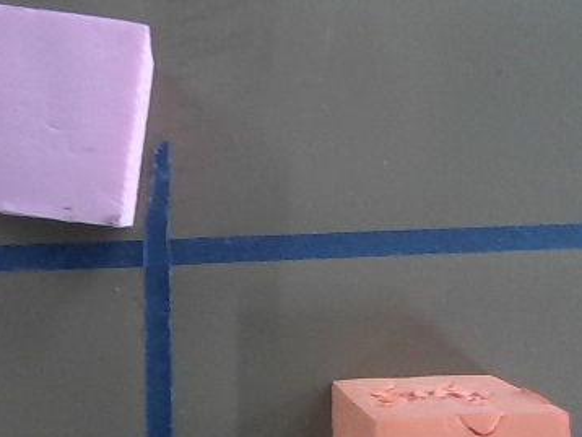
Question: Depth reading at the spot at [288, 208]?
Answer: Roughly 28.2 centimeters.

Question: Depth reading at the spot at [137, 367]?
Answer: Roughly 27.3 centimeters.

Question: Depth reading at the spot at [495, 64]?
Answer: Roughly 29.5 centimeters.

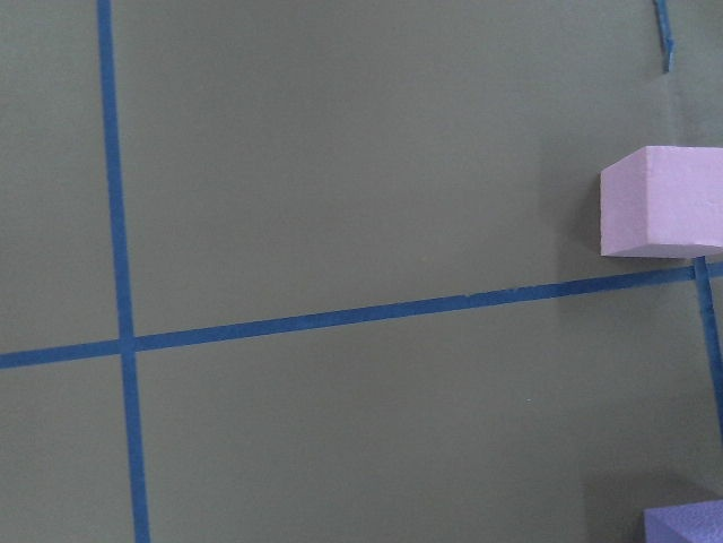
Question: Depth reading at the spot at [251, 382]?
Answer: Roughly 35.7 centimeters.

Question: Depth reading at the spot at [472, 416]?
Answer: Roughly 35.7 centimeters.

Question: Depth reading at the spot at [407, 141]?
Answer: Roughly 37.0 centimeters.

